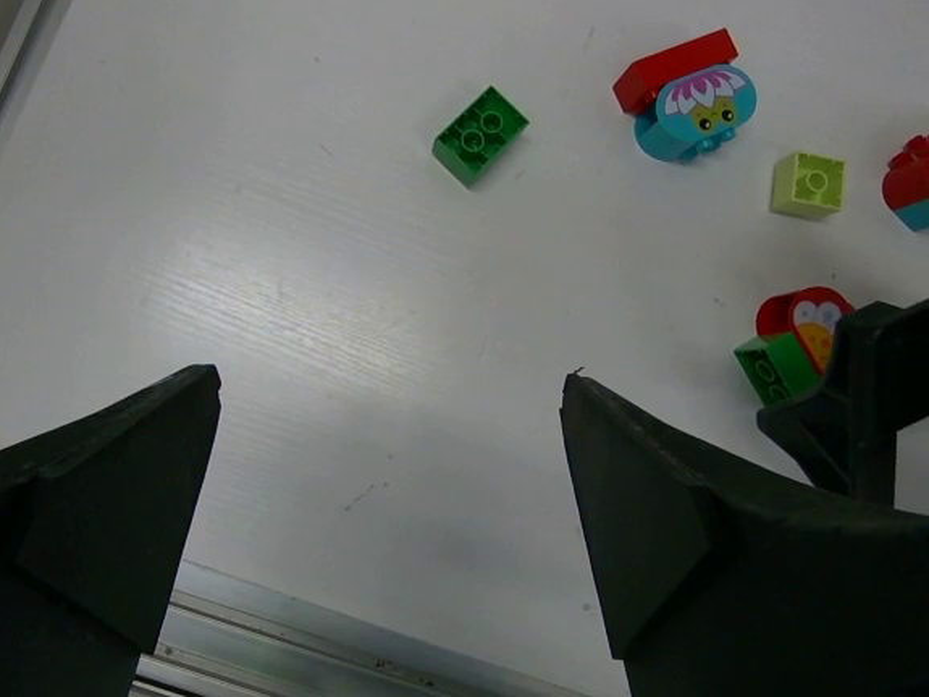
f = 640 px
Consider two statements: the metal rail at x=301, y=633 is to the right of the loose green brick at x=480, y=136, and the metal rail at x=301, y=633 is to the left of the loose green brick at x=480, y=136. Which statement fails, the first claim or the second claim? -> the first claim
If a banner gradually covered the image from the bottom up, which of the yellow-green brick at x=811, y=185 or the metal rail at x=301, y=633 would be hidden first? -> the metal rail
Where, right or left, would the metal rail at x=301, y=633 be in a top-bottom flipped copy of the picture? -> left
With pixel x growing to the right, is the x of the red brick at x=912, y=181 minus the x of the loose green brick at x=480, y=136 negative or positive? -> positive
